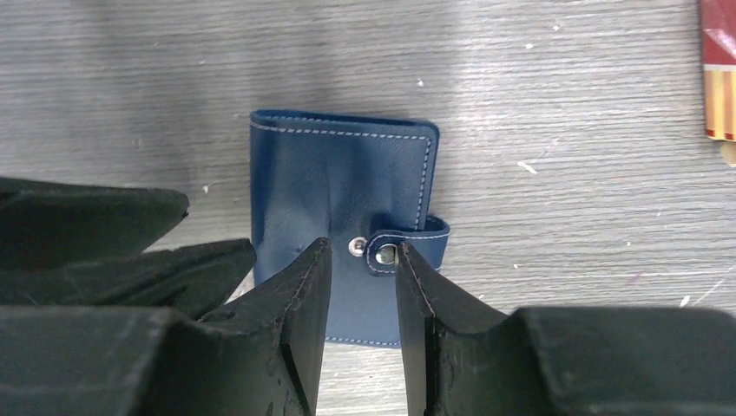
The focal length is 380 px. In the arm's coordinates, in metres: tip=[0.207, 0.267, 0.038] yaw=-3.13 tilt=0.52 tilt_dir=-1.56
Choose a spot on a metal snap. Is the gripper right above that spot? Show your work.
Metal snap: pixel (356, 246)
Going straight down, the gripper lands at: (362, 244)
Error right in the picture ≈ -0.003 m
Error up in the picture ≈ -0.002 m
Picture right, in the arm's axes = (cos(yaw), sin(yaw)) = (cos(-3.13), sin(-3.13)) = (-1.000, -0.012)
Picture up, in the arm's axes = (-sin(yaw), cos(yaw)) = (0.012, -1.000)
Move = error right × picture right + error up × picture up = -0.003 × (-1.000, -0.012) + (-0.002) × (0.012, -1.000) = (0.003, 0.002) m
Goal = tip + move = (0.207, 0.267) + (0.003, 0.002) = (0.210, 0.269) m
Distance to move = √(0.003² + 0.002²) = 0.004 m
Lined up (within 0.02 m)? 0.004 < 0.02, so yes
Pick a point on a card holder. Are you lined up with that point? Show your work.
Card holder: pixel (344, 166)
Going straight down, the gripper lands at: (362, 244)
Error right in the picture ≈ -0.008 m
Error up in the picture ≈ 0.032 m
Picture right, in the arm's axes = (cos(yaw), sin(yaw)) = (cos(-3.13), sin(-3.13)) = (-1.000, -0.012)
Picture up, in the arm's axes = (-sin(yaw), cos(yaw)) = (0.012, -1.000)
Move = error right × picture right + error up × picture up = -0.008 × (-1.000, -0.012) + 0.032 × (0.012, -1.000) = (0.008, -0.032) m
Goal = tip + move = (0.207, 0.267) + (0.008, -0.032) = (0.215, 0.235) m
Distance to move = √(0.008² + (-0.032)²) = 0.033 m
Lined up (within 0.02 m)? 0.033 ≥ 0.02, so no
